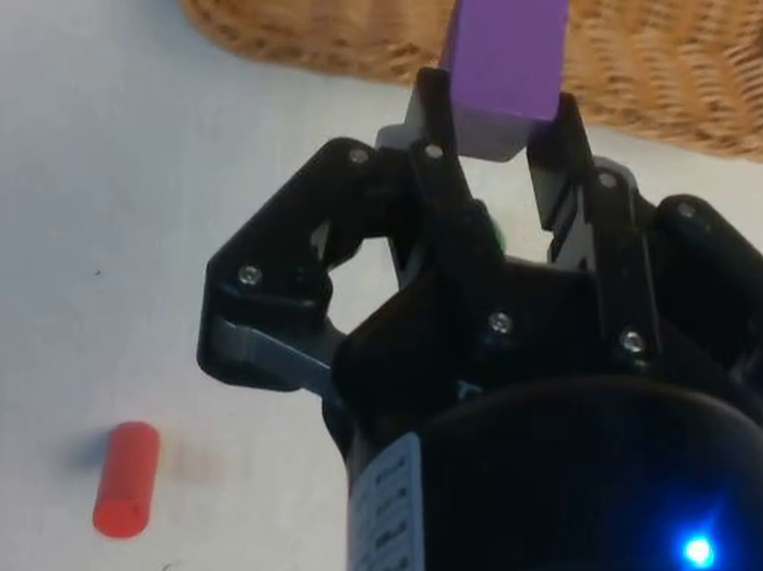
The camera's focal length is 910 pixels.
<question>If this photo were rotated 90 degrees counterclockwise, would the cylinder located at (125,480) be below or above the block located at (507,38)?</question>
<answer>below</answer>
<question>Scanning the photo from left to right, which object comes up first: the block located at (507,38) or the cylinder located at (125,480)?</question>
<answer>the cylinder</answer>
